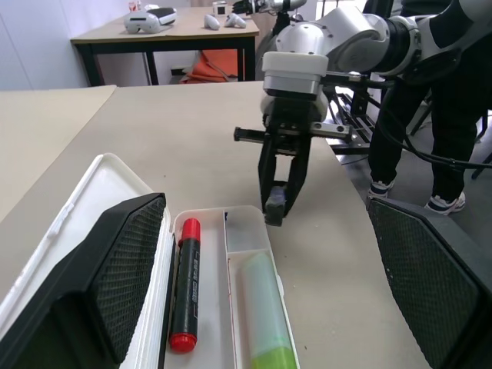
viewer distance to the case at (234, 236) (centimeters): 29.1
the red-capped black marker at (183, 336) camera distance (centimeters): 20.7
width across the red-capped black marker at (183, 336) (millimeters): 17
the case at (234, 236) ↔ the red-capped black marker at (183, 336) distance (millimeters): 105
